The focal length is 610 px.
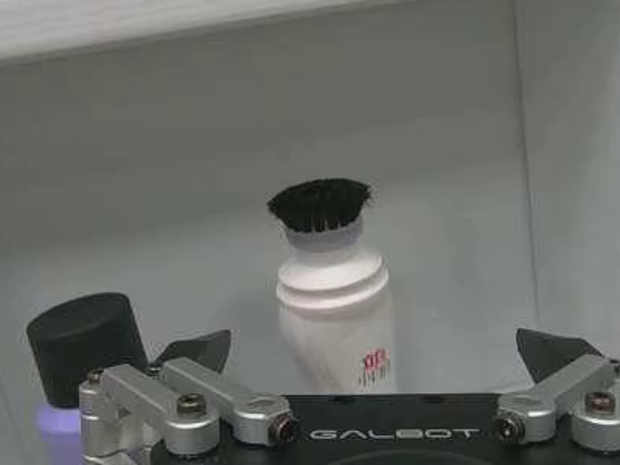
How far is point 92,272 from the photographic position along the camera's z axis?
29.0 centimetres

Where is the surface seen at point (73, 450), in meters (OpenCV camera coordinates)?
(-0.077, 0.071, 0.208)

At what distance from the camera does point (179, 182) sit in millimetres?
284

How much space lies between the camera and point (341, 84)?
0.920ft

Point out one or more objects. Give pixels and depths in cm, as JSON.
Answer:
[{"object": "black cap", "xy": [84, 356], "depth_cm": 20.7}, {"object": "white bottle", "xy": [333, 294], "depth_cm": 20.9}]

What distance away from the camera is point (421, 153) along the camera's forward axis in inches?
11.59

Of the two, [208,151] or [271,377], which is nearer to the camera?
[208,151]

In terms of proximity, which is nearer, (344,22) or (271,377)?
(344,22)

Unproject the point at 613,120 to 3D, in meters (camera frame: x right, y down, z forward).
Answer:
(0.108, -0.040, 0.211)

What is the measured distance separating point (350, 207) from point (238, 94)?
98 mm

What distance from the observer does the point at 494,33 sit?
0.283 metres

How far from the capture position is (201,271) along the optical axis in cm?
29.6

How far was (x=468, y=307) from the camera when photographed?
31.8cm

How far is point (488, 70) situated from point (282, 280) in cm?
15.1

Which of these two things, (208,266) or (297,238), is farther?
(208,266)

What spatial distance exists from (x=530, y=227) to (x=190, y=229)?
0.171 metres

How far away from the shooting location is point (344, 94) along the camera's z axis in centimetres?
28.2

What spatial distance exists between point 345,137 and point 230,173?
56 millimetres
